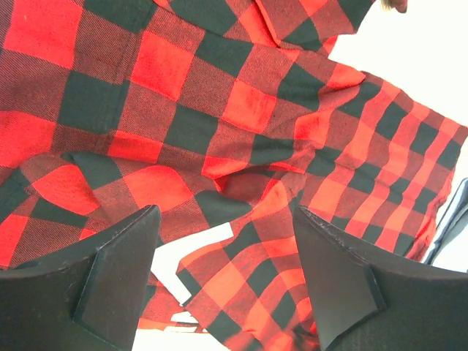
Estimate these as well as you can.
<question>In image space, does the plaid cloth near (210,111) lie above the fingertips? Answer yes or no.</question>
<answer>Yes</answer>
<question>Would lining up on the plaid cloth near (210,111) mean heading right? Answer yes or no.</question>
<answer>No</answer>
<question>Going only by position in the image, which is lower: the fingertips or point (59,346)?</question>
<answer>Point (59,346)</answer>
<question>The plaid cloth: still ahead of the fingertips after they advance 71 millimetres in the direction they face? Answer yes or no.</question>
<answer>Yes</answer>
